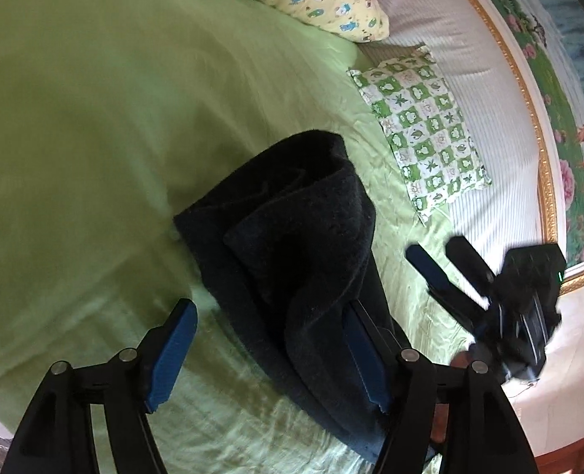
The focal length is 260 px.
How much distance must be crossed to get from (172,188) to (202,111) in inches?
2.41

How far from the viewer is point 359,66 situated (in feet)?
1.476

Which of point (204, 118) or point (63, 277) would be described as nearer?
point (63, 277)

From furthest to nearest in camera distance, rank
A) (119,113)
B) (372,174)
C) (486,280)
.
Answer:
1. (372,174)
2. (486,280)
3. (119,113)

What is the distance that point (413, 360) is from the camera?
7.4 cm

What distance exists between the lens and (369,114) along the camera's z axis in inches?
17.34

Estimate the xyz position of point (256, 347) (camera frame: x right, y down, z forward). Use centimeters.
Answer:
(-1.8, 5.9, 13.0)

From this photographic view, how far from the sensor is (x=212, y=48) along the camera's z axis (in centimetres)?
16.4

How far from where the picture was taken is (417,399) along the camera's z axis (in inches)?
2.23

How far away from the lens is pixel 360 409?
15.9 centimetres

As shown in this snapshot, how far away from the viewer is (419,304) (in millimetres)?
495

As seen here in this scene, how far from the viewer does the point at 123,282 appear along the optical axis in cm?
9.2

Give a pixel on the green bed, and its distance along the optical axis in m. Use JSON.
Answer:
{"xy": [63, 129], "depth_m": 0.074}

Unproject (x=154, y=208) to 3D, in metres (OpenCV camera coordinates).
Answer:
(-0.065, -0.014, 0.111)

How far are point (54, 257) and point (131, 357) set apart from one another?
51 millimetres

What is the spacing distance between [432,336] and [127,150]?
0.614 metres

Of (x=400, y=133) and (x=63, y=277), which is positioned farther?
(x=400, y=133)

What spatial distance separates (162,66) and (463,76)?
60.2cm
